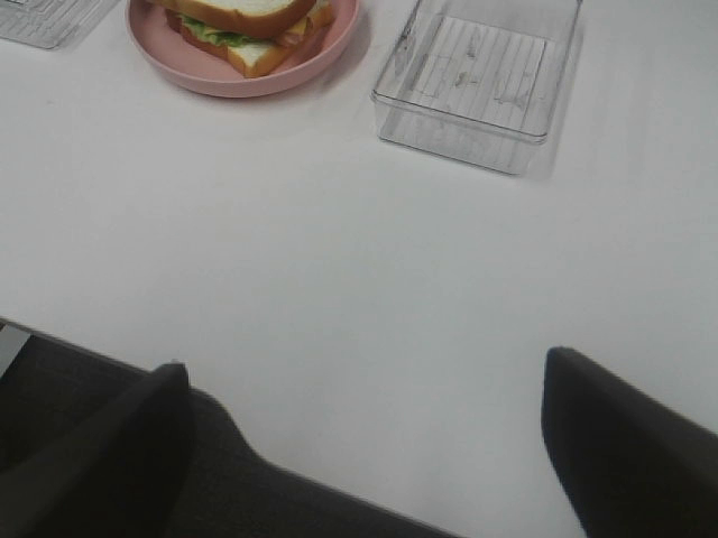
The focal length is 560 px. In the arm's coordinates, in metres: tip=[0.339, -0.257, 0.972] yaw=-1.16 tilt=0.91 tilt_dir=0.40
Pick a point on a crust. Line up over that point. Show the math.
Crust: pixel (263, 27)
Spot straight below the gripper: (345, 514)
Offset right in the picture ~ -0.067 m
Offset up in the picture ~ 0.352 m
Picture right, in the arm's axes = (cos(yaw), sin(yaw)) = (cos(-1.16), sin(-1.16)) = (0.399, -0.917)
Picture up, in the arm's axes = (-sin(yaw), cos(yaw)) = (0.917, 0.399)
Move = offset right * picture right + offset up * picture up = -0.067 * (0.399, -0.917) + 0.352 * (0.917, 0.399) = (0.296, 0.202) m
Goal = tip + move = (0.339, -0.257) + (0.296, 0.202) = (0.635, -0.055) m
Distance to move = sqrt(0.296**2 + 0.202**2) = 0.358 m
Lined up before the move (within 0.02 m)? 0.358 >= 0.02, so no
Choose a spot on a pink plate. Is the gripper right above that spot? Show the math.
Pink plate: pixel (183, 64)
Spot straight below the gripper: (345, 514)
Offset right in the picture ~ -0.139 m
Offset up in the picture ~ 0.350 m
Picture right, in the arm's axes = (cos(yaw), sin(yaw)) = (cos(-1.16), sin(-1.16)) = (0.399, -0.917)
Picture up, in the arm's axes = (-sin(yaw), cos(yaw)) = (0.917, 0.399)
Move = offset right * picture right + offset up * picture up = -0.139 * (0.399, -0.917) + 0.350 * (0.917, 0.399) = (0.265, 0.267) m
Goal = tip + move = (0.339, -0.257) + (0.265, 0.267) = (0.604, 0.010) m
Distance to move = sqrt(0.265**2 + 0.267**2) = 0.376 m
Lined up (within 0.02 m)? 0.376 >= 0.02, so no
